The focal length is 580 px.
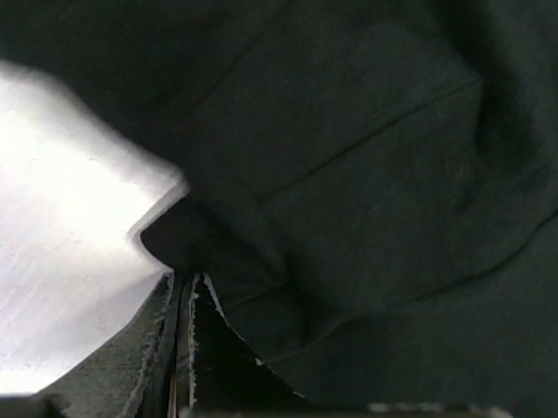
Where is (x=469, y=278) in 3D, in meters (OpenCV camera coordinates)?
(0.055, 0.020, 0.175)

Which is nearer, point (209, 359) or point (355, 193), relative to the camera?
point (209, 359)

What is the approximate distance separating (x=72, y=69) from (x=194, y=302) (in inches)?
2.23

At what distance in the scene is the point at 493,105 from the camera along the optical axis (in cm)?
16.0

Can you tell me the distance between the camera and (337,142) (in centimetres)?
14.6

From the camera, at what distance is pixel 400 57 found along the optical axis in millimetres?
146

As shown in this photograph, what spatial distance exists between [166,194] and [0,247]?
4.1cm

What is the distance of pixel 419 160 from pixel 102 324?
0.093 meters

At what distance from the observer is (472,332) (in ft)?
0.594

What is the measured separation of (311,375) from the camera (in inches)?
6.74

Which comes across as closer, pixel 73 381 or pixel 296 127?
pixel 73 381

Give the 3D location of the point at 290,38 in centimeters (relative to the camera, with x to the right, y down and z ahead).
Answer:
(0.2, -4.0, 13.6)

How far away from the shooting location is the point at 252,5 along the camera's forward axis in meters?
0.130

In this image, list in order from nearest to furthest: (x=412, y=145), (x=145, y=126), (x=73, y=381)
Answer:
(x=73, y=381)
(x=145, y=126)
(x=412, y=145)

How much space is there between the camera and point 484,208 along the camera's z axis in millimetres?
170

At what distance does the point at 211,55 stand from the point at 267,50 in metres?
0.014

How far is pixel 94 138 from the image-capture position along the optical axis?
0.430ft

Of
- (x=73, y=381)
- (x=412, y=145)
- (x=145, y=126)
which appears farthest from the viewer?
(x=412, y=145)

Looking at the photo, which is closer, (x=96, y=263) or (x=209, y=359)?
(x=209, y=359)

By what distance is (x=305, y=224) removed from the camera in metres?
0.148

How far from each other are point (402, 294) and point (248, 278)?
4.5cm

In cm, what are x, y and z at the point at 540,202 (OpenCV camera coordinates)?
(7.5, -0.2, 17.6)

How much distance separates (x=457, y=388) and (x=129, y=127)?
0.129 metres
